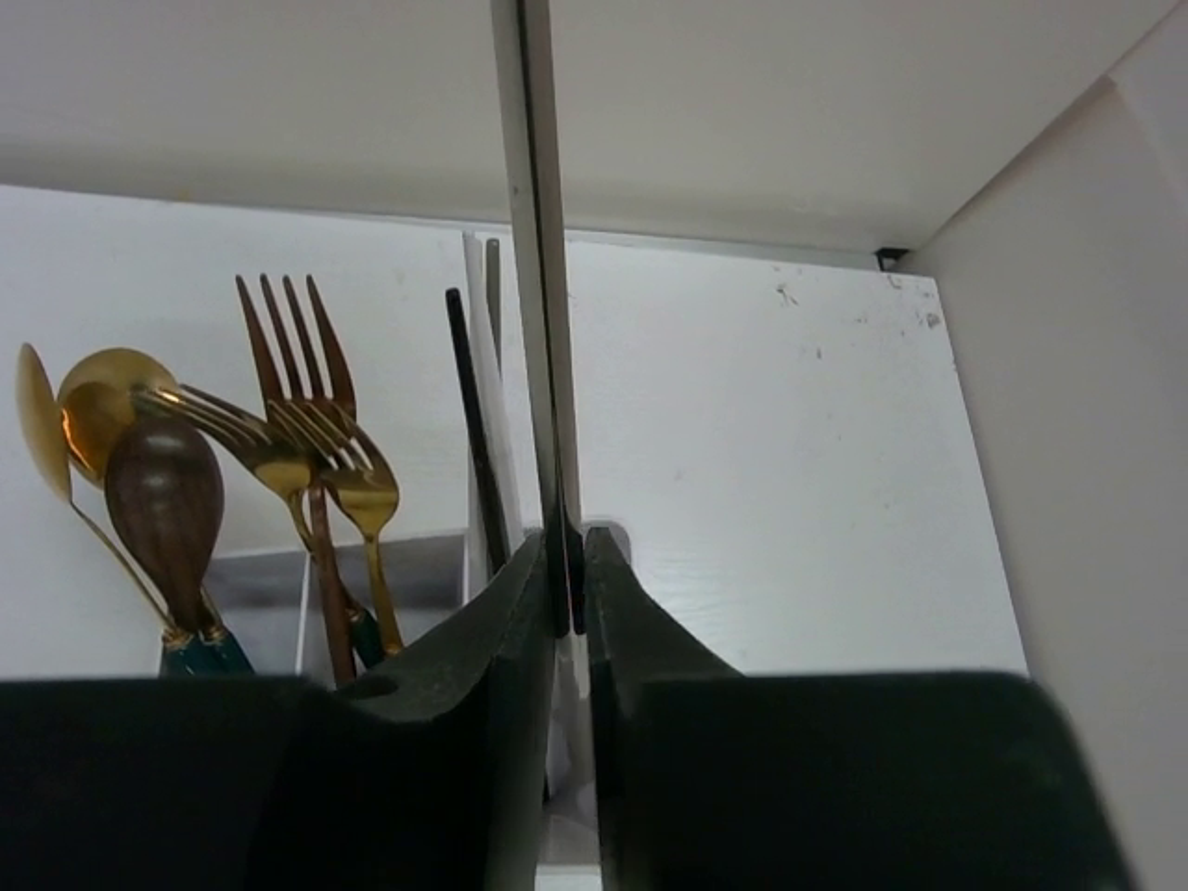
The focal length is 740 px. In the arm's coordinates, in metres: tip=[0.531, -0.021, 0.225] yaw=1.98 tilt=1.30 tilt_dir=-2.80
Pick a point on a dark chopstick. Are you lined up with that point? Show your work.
Dark chopstick: at (479, 450)
Spot straight below the gripper: (489, 673)
Error right in the image ≈ -0.018 m
Error up in the image ≈ 0.035 m
Image right, in the arm's axes = (cos(yaw), sin(yaw)) = (cos(1.98), sin(1.98)) = (-0.398, 0.917)
Image up, in the arm's axes = (-sin(yaw), cos(yaw)) = (-0.917, -0.398)
Move = error right × image right + error up × image up = -0.018 × (-0.398, 0.917) + 0.035 × (-0.917, -0.398) = (-0.025, -0.030) m
New position = tip + move = (0.531, -0.021) + (-0.025, -0.030) = (0.506, -0.051) m
Distance to move = √((-0.025)² + (-0.030)²) = 0.039 m
Lined up (within 0.02 m)? 0.039 ≥ 0.02, so no
